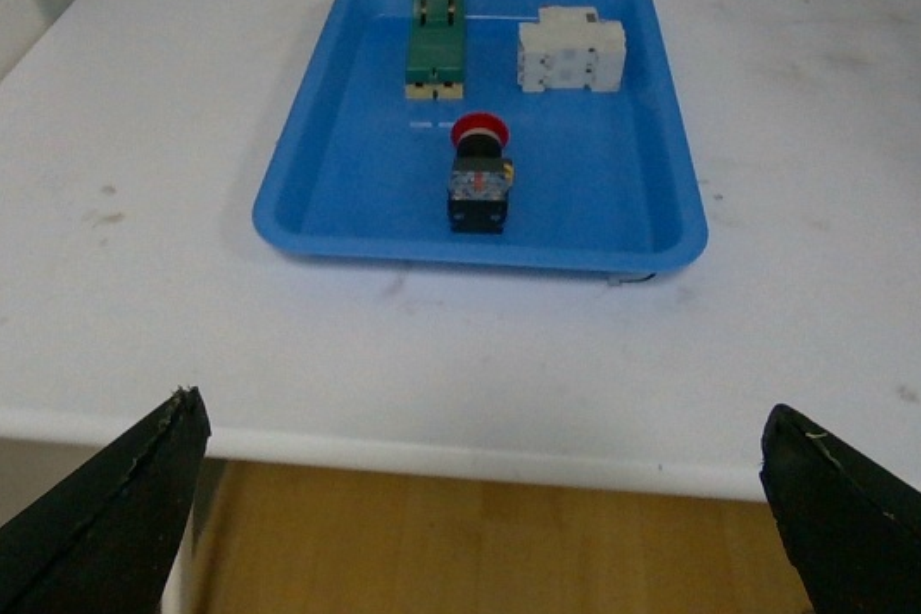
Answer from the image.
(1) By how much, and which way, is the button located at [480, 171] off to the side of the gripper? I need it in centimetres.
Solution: 3.3 cm right, more or less.
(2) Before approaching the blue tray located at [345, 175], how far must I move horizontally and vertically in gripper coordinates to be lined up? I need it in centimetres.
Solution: Aligning the claw with the blue tray located at [345, 175] in the tool frame takes 5.3 cm left and 12.0 cm down.
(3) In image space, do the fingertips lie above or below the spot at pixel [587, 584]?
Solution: In the photo, the fingertips are above the spot at pixel [587, 584].
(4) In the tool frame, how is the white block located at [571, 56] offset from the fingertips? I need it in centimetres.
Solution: Shift 10.9 cm right, 5.7 cm down and 42.9 cm forward.
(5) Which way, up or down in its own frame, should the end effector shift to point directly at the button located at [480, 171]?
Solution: In the tool frame, the vertical direction toward the button located at [480, 171] is down.
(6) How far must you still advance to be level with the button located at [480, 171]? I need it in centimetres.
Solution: Approx. 31.2 cm.
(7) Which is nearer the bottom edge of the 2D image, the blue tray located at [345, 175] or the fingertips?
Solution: The fingertips are nearer the bottom of the 2D image than the blue tray located at [345, 175].
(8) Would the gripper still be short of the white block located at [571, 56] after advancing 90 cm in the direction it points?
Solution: no
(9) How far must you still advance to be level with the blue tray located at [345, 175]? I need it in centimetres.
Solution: Looks like 35.8 cm.
